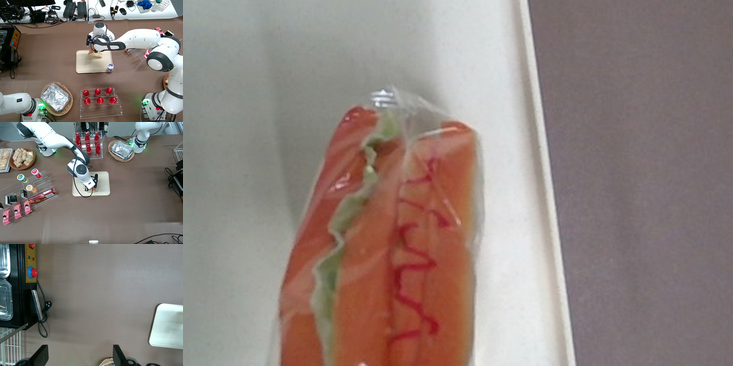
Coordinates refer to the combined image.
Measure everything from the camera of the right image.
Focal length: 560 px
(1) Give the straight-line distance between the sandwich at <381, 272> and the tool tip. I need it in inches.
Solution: I estimate 1.4 inches.
